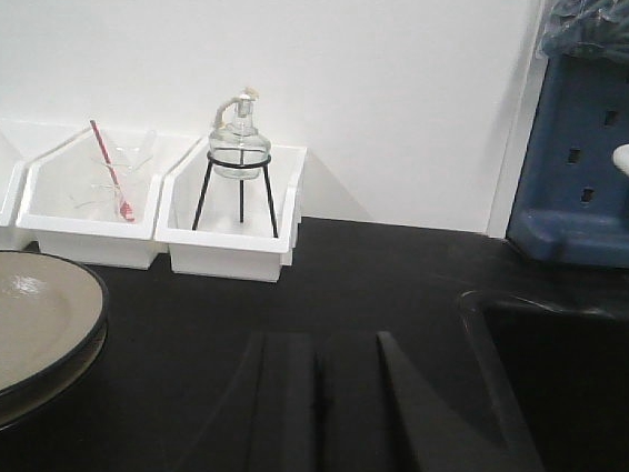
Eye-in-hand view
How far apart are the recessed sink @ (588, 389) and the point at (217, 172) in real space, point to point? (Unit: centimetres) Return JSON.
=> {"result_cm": 53.5}
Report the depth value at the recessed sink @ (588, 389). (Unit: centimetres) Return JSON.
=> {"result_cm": 69.1}
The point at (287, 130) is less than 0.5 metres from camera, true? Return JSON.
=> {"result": false}
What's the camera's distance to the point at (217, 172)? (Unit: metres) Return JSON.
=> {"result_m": 0.681}
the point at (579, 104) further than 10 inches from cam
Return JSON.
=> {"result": true}
